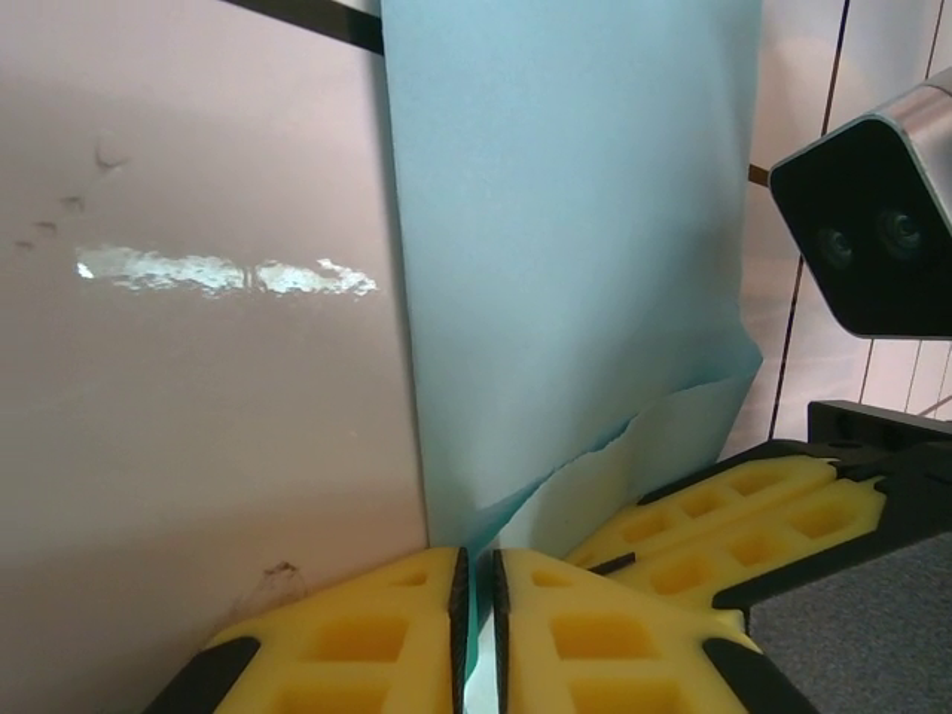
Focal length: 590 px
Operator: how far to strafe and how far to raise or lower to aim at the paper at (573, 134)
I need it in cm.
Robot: 1.5 cm right and 6.3 cm up
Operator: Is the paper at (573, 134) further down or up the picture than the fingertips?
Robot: up
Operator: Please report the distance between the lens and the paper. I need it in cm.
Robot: 9.6 cm
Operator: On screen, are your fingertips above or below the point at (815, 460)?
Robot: below
